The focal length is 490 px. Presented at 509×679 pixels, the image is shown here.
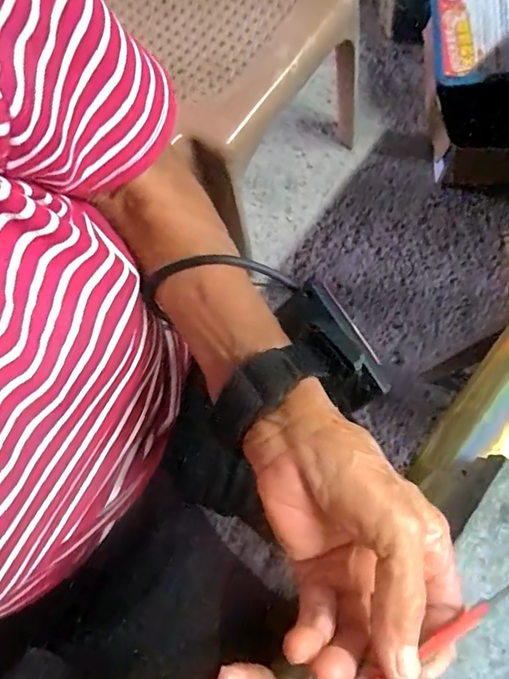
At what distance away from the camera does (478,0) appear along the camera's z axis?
0.79 metres

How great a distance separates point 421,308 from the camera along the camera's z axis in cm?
90.7

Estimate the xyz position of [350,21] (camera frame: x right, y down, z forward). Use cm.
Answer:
(12.5, -40.7, 59.9)

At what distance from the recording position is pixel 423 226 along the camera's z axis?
928 mm

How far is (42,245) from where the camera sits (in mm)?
230

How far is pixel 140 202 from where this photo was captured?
10.91 inches

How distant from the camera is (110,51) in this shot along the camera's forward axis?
0.23 metres

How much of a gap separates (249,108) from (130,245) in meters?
0.36

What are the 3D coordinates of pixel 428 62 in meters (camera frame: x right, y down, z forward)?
(0.339, -0.536, 0.892)

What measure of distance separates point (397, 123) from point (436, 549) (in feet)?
3.06

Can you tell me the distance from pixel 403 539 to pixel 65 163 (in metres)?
0.22

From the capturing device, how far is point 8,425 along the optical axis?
9.39 inches

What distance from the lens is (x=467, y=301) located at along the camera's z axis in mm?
893

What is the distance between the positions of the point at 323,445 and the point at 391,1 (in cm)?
101.1

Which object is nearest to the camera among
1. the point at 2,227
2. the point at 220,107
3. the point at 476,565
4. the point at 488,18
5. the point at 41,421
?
the point at 2,227

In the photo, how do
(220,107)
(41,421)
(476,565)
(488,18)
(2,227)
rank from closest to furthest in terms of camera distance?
(2,227) → (41,421) → (476,565) → (220,107) → (488,18)

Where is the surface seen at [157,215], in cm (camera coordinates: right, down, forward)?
(-5.0, -6.8, 27.3)

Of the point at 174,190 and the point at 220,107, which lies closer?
the point at 174,190

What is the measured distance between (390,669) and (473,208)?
0.91 m

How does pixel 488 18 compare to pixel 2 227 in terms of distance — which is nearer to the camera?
pixel 2 227

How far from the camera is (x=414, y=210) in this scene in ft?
3.07

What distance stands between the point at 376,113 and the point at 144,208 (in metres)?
0.84

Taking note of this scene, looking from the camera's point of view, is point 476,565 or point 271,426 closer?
point 271,426
